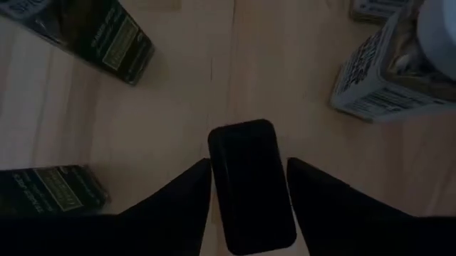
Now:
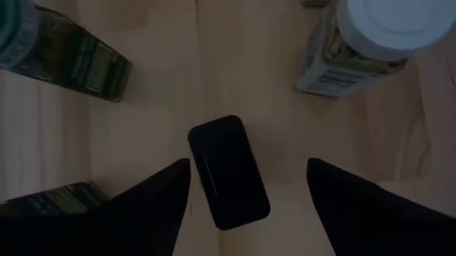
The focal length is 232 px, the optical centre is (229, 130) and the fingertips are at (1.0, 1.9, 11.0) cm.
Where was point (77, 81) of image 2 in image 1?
[95, 52]
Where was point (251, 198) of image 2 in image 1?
[276, 220]
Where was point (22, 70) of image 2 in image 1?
[35, 25]
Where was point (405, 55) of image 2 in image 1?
out of view
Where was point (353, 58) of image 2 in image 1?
[423, 78]
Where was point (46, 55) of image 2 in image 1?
[66, 15]
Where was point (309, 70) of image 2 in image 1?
[356, 85]
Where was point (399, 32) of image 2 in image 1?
out of view
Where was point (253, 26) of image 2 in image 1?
[294, 31]
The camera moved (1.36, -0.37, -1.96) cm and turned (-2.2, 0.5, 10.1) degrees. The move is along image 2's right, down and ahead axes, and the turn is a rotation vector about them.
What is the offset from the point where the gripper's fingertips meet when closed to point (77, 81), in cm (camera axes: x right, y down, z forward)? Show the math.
Match in image 1: (95, 52)
Lens distortion: small
With the camera's turn undone = (95, 52) rotated by (2.2, -0.5, -10.1) degrees = (78, 67)
Disparity in y = 67 - 81 = -14 px
Pixels from centre = 67 - 130 = -63 px
Depth = (focal length × move down - pixels from centre × move ahead) / disparity = (232 × (-0.37) - (-63) × (-1.96)) / (-14) = (-85.84 - 123.48) / (-14) = -209.32 / (-14) = 15.0 cm
Right of the camera = (x - centre x) × depth / focal length = (77 - 229) × 15.0 / 232 = -9.8 cm
Down from the camera = (y - centre y) × depth / focal length = (81 - 130) × 15.0 / 232 = -3.2 cm
From the fingertips = (right, down, depth) - fingertips = (-9.8, -3.2, 15.0) - (1.0, 1.9, 11.0) = (-10.8, -5.1, 4.0) cm
Between the fingers? no
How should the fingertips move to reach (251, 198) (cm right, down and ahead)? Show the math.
Match in image 1: (276, 220)
Lens distortion: small
With the camera's turn undone = (276, 220) rotated by (2.2, -0.5, -10.1) degrees = (287, 201)
Disparity in x = 287 - 251 = 36 px
Pixels from centre = 287 - 229 = 58 px
Depth = (focal length × move right - pixels from centre × move ahead) / disparity = (232 × 1.36 - 58 × (-1.96)) / 36 = (315.52 - (-113.68)) / 36 = 429.2 / 36 = 11.9 cm
Right of the camera = (x - centre x) × depth / focal length = (251 - 229) × 11.9 / 232 = 1.1 cm
Down from the camera = (y - centre y) × depth / focal length = (198 - 130) × 11.9 / 232 = 3.5 cm
From the fingertips = (right, down, depth) - fingertips = (1.1, 3.5, 11.9) - (1.0, 1.9, 11.0) = (0.1, 1.6, 0.9) cm
Between the fingers? no
